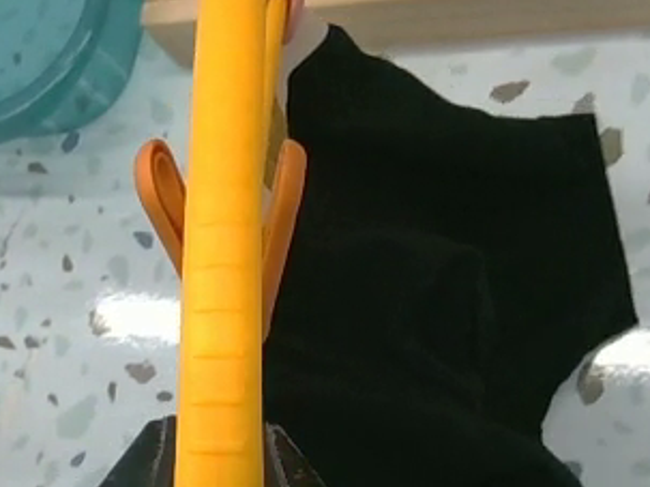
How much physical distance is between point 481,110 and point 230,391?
0.388 meters

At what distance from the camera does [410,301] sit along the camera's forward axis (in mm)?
373

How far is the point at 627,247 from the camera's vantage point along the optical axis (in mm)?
430

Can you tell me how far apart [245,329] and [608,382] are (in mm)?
341

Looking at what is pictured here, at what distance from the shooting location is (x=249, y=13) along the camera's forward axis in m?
0.132

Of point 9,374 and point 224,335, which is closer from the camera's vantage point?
point 224,335

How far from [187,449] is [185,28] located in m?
0.423

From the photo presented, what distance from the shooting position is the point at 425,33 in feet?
1.572

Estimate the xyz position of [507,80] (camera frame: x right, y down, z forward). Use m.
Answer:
(0.095, -0.085, 0.474)

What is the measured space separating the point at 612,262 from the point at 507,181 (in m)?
0.063

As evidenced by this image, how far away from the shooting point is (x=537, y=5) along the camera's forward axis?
17.56 inches

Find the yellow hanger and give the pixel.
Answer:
[222, 198]

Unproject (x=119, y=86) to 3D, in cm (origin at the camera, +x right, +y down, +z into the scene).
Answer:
(-12.9, -9.7, 52.9)

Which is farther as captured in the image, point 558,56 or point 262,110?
point 558,56

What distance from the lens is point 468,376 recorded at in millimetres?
383

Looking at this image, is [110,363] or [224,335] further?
[110,363]

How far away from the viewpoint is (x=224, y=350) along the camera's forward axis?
0.109m

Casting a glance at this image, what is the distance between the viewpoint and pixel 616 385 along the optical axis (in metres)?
0.413
